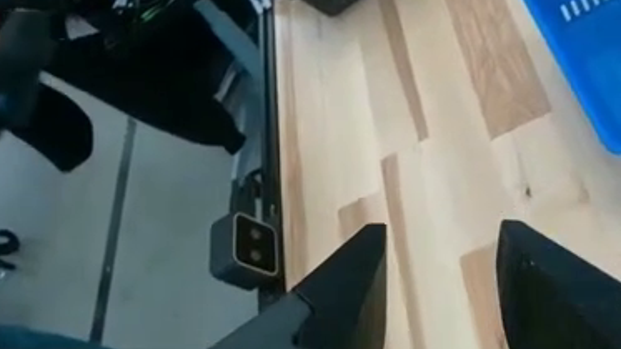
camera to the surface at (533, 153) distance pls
341 millimeters or so.

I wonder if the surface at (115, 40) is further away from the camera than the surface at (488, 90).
Yes.

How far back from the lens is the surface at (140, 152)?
Depth: 2547 millimeters.

